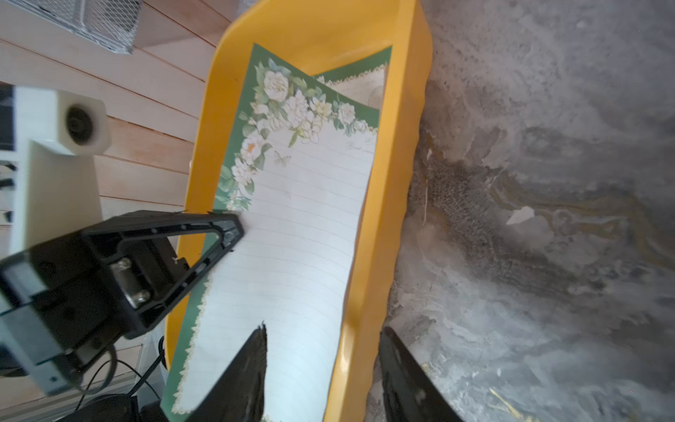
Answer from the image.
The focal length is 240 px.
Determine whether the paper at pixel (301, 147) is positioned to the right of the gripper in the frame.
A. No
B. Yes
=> A. No
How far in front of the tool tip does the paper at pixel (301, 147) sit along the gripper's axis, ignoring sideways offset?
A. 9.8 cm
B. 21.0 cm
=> A. 9.8 cm
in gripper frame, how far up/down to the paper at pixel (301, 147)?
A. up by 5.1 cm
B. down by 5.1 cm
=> A. up by 5.1 cm
